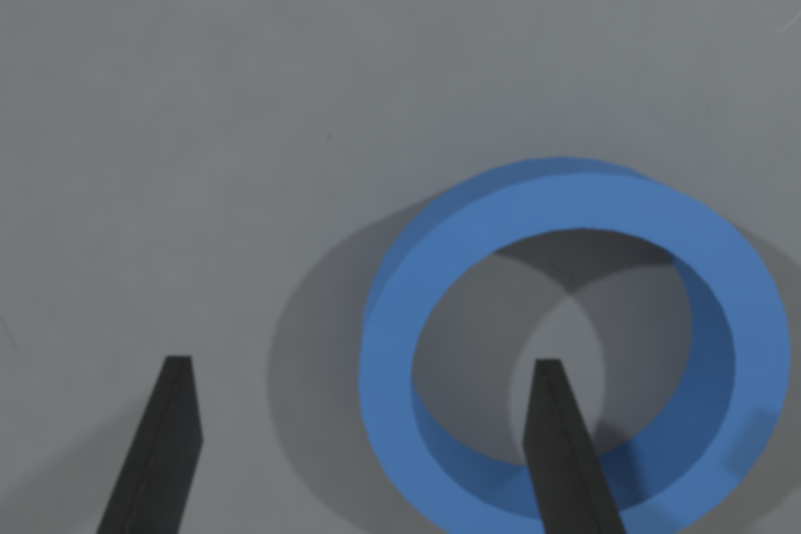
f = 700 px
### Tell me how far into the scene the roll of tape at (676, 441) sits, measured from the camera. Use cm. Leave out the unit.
18.1

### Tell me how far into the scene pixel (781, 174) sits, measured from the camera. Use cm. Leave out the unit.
17.5

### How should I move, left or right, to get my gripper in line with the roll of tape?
right

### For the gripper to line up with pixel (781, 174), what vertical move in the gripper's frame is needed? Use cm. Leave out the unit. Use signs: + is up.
+0.8

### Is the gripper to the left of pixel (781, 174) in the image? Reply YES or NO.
YES

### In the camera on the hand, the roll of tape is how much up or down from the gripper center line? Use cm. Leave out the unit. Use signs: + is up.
-5.5

